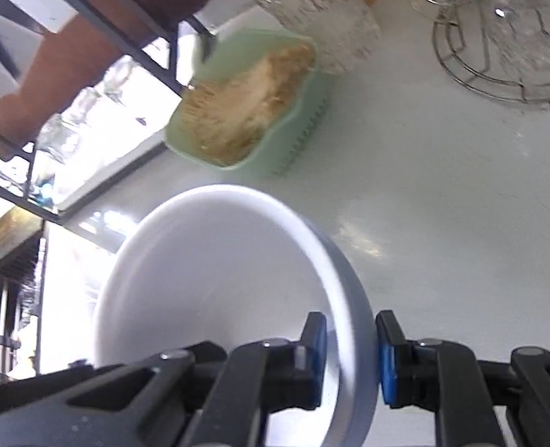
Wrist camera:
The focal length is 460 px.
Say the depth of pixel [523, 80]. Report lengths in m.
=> 0.30m
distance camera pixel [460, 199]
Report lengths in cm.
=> 30cm
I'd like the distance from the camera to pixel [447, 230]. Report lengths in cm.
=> 30cm
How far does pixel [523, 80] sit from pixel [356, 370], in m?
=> 0.30m
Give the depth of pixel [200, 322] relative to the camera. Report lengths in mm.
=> 187mm
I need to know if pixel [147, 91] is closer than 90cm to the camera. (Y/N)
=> Y
